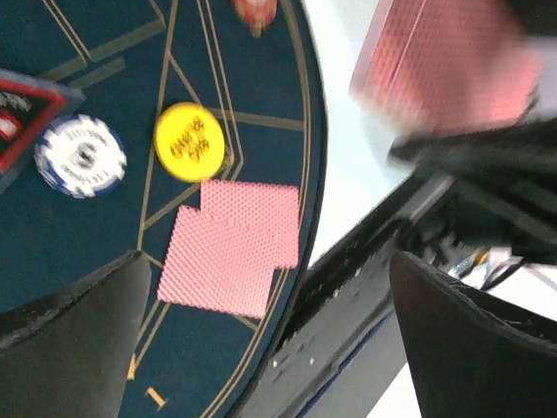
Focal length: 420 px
> Depth-wise, how much farther is the spot at 294,377 than the spot at 413,163?
1: 34 centimetres
2: 155 centimetres
3: 73 centimetres
4: 16 centimetres
4
> Need to know if the spot at 507,266 is further from the camera than the spot at 277,132.
1: Yes
2: No
1
> what is distance of the spot at 445,288 to the camera
1: 22 centimetres
2: 11 centimetres
2
